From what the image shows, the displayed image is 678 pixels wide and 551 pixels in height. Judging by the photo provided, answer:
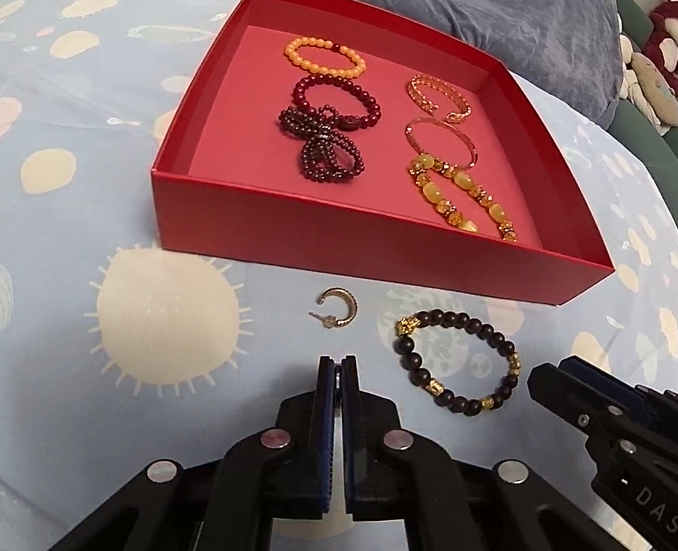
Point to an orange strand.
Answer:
(325, 56)

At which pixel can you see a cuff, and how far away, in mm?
(440, 98), 293 mm

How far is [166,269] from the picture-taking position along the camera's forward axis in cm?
14.3

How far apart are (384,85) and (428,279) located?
183mm

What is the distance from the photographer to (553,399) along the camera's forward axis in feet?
0.438

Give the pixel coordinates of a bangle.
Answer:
(442, 143)

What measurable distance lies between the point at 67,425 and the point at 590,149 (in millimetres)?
588

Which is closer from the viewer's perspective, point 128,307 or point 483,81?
point 128,307

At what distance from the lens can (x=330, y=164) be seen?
0.640ft

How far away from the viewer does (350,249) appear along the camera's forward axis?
0.150 m

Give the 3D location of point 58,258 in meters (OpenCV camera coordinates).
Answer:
(-0.121, -0.007, 0.126)

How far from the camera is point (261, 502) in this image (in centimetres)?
6.1

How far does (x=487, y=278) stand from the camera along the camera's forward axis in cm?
17.4

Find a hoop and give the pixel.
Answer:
[337, 307]

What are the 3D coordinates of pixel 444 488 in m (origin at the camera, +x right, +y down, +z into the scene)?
(0.021, 0.042, 0.062)

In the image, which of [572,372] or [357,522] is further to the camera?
[572,372]

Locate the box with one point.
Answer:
(367, 247)

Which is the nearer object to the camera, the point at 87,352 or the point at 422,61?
the point at 87,352

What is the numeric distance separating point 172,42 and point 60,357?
0.241 metres

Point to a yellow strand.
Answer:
[463,197]

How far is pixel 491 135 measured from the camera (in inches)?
11.44

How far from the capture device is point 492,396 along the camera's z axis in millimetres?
163
